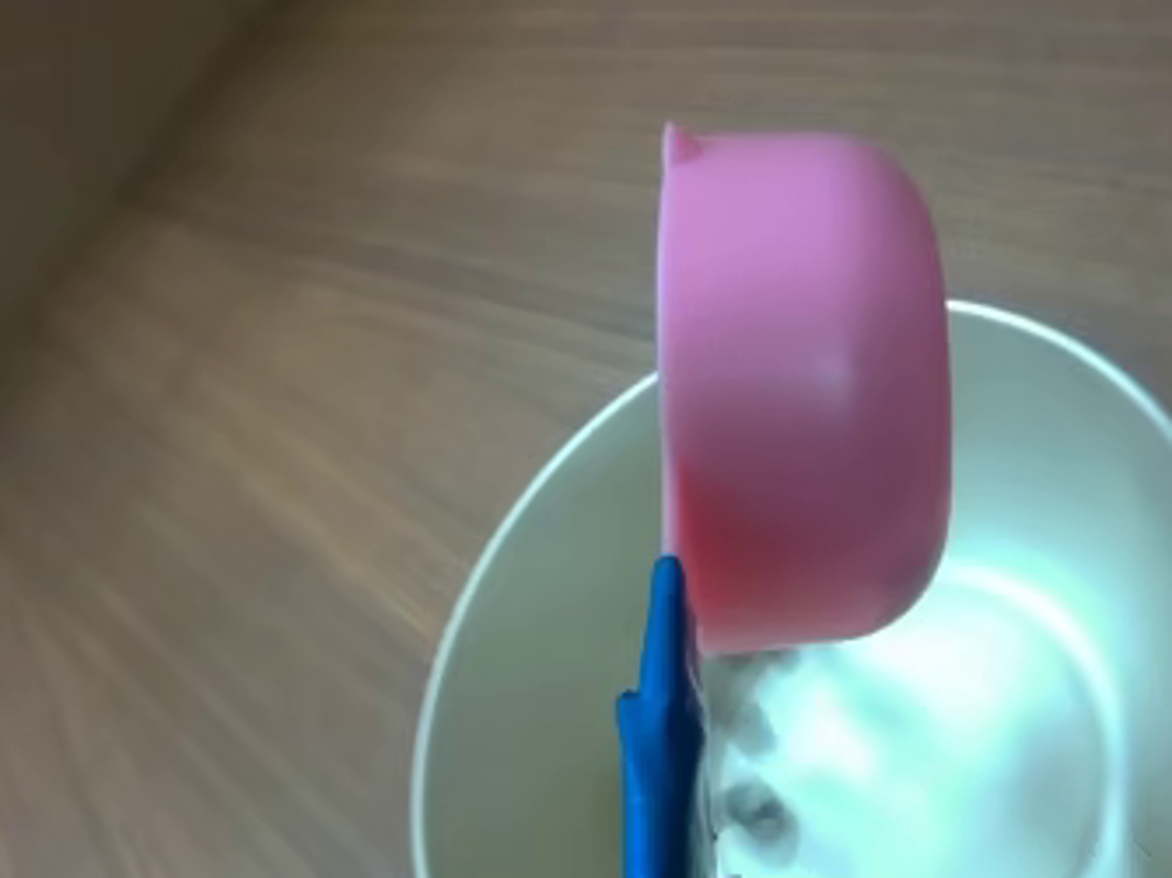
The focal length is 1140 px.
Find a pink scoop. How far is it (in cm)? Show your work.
Position in the image: (799, 274)
Opposite edges: (662, 390), (949, 390)
Apparent size = 949 - 662 = 287 px
Actual size ~ 3.2 cm
Depth = focal length * actual size / apparent size = 1140 * 3.2 / 287 = 12.7 cm
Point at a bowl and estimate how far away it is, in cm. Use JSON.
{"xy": [988, 767], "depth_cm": 24.6}
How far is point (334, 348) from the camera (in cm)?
54.0
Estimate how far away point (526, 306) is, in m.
0.471
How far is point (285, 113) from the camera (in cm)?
69.2
